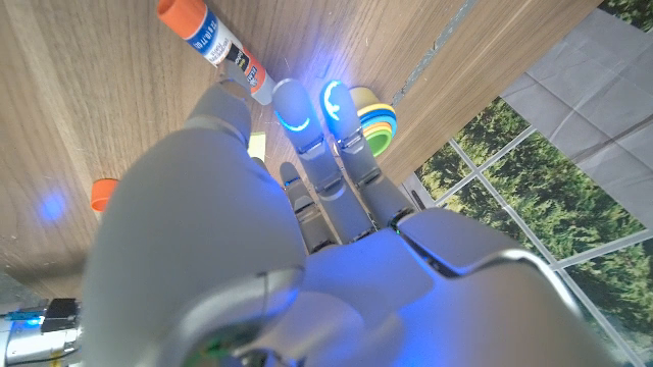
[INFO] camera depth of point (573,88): 36.2 centimetres
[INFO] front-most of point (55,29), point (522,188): point (55,29)
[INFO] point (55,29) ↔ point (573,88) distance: 61.0 centimetres
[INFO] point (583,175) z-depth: 35.8 centimetres
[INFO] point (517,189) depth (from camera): 42.7 centimetres
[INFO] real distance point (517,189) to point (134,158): 59.5 centimetres
